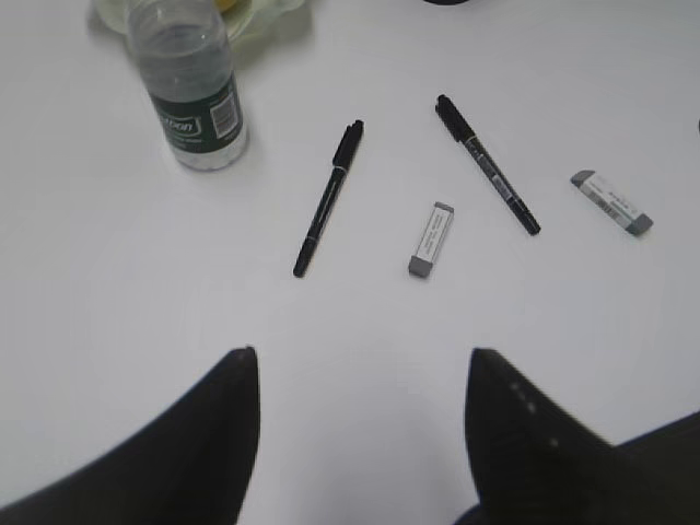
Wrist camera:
Please verify whether the lens is less than 30 inches from the spot at (436, 118). Answer yes or no. -> yes
Distance between the spot at (436, 118) and the spot at (282, 68) please -> 5.5 inches
Report the depth value at the spot at (541, 146). -> 17.2 inches
Would you say the spot at (550, 442) is behind the spot at (547, 233), depth-wise, from the camera's view? Answer yes or no. -> no
Can you measure the spot at (184, 493) to the spot at (276, 392)? -> 10.6 inches
Who's farther from the camera here, the spot at (184, 493) or the spot at (282, 68)? -> the spot at (282, 68)
